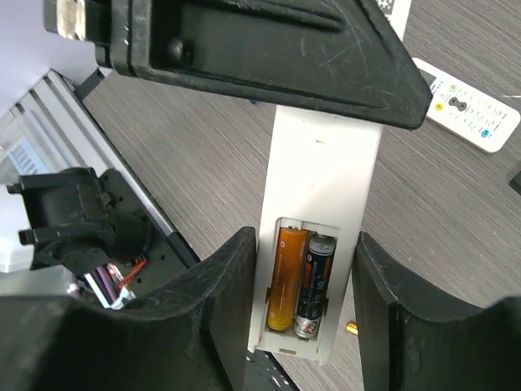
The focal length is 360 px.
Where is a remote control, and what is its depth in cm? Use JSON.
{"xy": [466, 111], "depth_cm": 36.5}
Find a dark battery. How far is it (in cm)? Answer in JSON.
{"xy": [323, 244], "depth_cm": 12.9}
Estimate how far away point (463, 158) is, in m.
0.38
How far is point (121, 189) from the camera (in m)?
0.46
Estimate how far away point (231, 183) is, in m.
0.44
